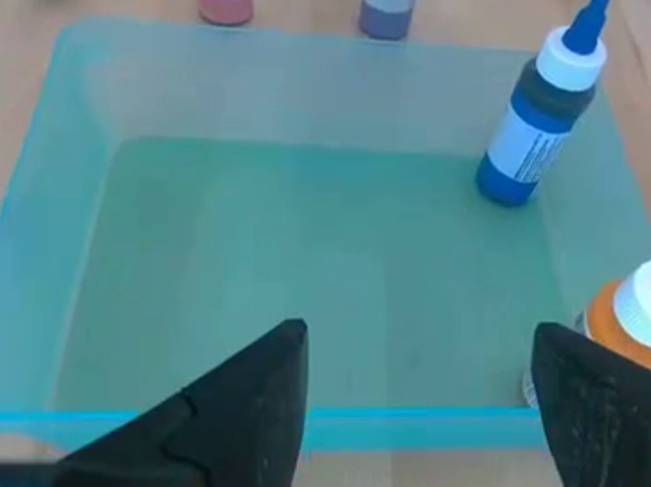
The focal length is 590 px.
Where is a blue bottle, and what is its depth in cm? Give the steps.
Position in the image: (554, 90)
Endpoints: (518, 79), (582, 111)
Size in the image = √((582 - 518)² + (111 - 79)²) = 72 px
True size ≈ 3.3 cm
Depth = focal length × true size / size in the image = 590 × 3.3 / 72 = 27.0 cm
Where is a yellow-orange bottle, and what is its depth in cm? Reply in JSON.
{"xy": [646, 315], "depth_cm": 19.2}
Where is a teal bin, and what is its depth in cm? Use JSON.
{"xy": [243, 193], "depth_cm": 30.6}
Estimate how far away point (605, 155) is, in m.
0.282
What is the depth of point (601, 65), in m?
0.254
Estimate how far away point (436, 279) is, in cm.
29.4
